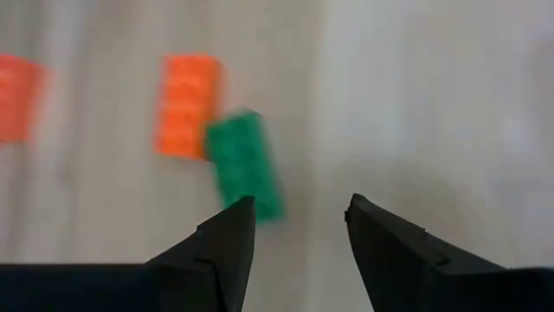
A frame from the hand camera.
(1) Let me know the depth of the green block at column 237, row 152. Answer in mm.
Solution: 159 mm.
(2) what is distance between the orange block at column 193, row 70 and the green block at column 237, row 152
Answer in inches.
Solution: 2.2 in.
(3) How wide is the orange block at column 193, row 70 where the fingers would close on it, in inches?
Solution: 1.3 in.
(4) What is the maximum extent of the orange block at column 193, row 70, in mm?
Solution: 61 mm.
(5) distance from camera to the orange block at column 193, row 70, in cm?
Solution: 16.7 cm.
